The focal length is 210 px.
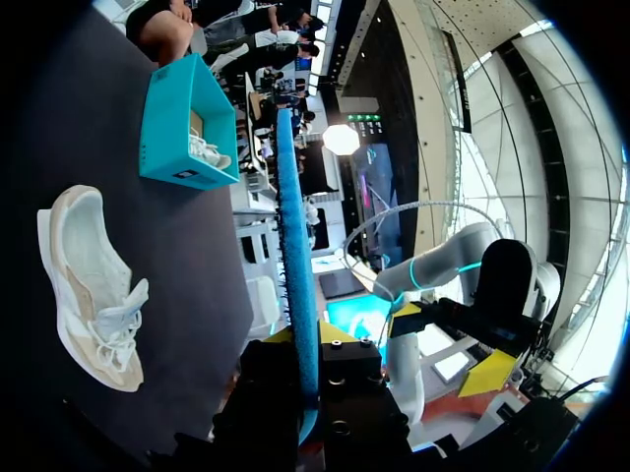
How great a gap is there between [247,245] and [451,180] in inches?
203.29

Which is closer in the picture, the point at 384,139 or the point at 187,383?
the point at 187,383

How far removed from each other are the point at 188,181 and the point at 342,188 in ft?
21.047

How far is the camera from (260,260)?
126.93 inches

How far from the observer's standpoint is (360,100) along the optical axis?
5810mm

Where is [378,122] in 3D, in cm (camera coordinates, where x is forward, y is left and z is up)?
(594.2, -219.2, 397.3)

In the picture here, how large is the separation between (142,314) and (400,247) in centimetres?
701.2

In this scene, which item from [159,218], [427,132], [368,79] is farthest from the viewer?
[368,79]

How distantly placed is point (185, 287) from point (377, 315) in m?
1.524

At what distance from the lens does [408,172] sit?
5.561 m

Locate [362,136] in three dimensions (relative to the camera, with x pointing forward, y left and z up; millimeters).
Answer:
(6084, -1624, 3425)

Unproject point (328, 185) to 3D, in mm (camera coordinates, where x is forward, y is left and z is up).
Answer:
(6705, -500, 1827)

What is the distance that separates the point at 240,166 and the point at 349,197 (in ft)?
16.202

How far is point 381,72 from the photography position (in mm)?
4827

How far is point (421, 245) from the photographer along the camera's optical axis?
18.108 ft

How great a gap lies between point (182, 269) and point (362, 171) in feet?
21.538

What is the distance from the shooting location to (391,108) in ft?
17.114

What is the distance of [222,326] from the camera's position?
63.7 cm

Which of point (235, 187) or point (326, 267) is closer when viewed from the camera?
point (235, 187)

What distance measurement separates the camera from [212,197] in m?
0.725

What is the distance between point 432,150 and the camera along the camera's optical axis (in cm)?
459.8

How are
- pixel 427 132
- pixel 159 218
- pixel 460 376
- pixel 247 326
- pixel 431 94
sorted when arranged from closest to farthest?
1. pixel 159 218
2. pixel 247 326
3. pixel 460 376
4. pixel 431 94
5. pixel 427 132

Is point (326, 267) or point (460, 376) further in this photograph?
point (326, 267)
